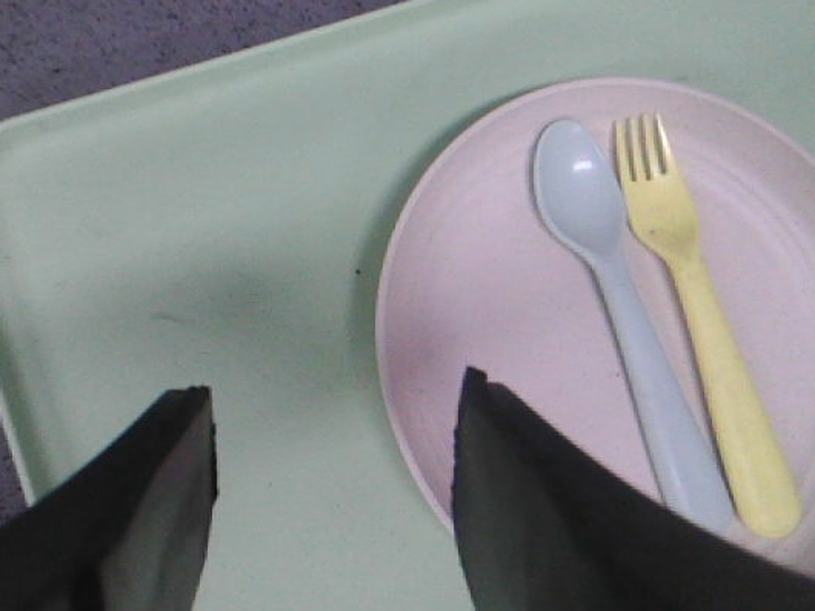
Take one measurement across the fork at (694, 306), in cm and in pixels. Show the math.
True size ≈ 16.3 cm
Endpoints: (627, 119), (778, 536)
Size in the image = √((778 − 627)² + (536 − 119)²) = 443 px
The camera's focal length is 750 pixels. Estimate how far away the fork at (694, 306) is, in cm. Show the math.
Depth = focal length × true size ÷ size in the image = 750 × 16.3 ÷ 443 = 27.6 cm
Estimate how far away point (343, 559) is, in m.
0.264
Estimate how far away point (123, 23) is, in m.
0.301
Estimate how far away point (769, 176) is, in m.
0.306
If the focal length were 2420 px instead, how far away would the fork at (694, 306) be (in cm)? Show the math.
Depth = focal length × true size ÷ size in the image = 2420 × 16.3 ÷ 443 = 89.0 cm
